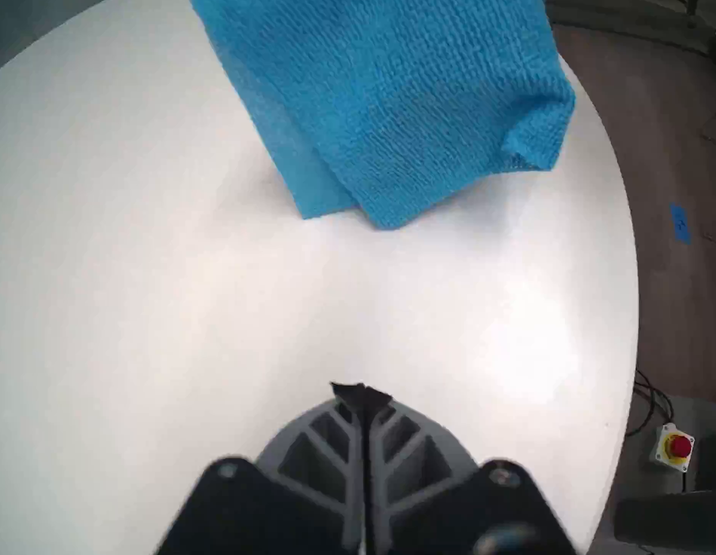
1. In the actual world, the spot at pixel [588, 62] is how far from the spot at pixel [374, 297]?
A. 188 cm
B. 117 cm
C. 45 cm
D. 73 cm
A
2. Depth estimate for the spot at pixel [625, 531], please.
A. 37 cm
B. 77 cm
C. 112 cm
D. 53 cm
D
3. What's the depth to the spot at pixel [198, 394]?
A. 32 cm
B. 15 cm
C. 68 cm
D. 7 cm
B
4. Which is nearer in depth, the spot at pixel [116, 440] or the spot at pixel [588, 62]?
A. the spot at pixel [588, 62]
B. the spot at pixel [116, 440]
B
5. What is the distance between the camera and the spot at pixel [636, 106]?
A. 128 cm
B. 243 cm
A
6. What is the depth value of the spot at pixel [374, 297]?
A. 54 cm
B. 16 cm
C. 30 cm
B
